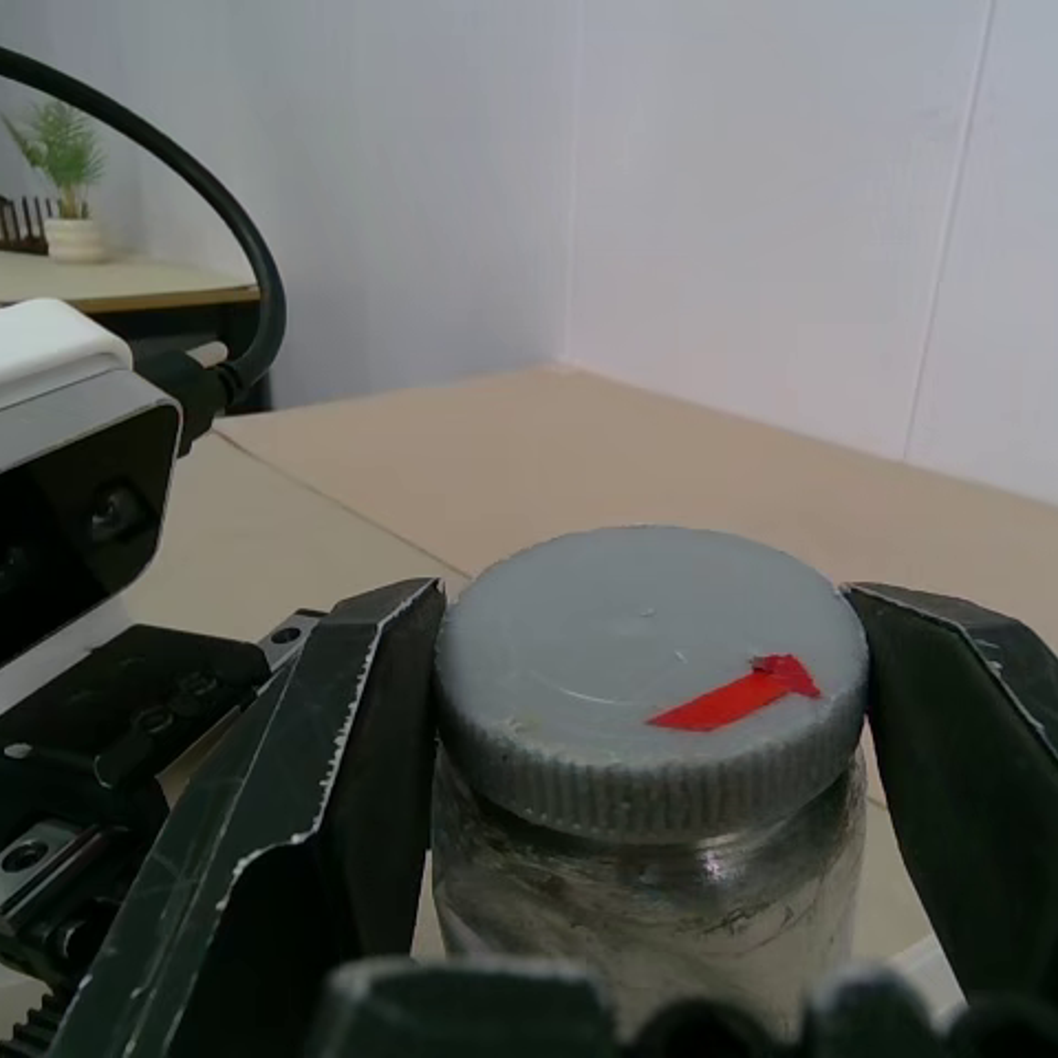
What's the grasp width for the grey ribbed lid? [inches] 1.6 inches
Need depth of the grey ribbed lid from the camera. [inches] 3.4 inches
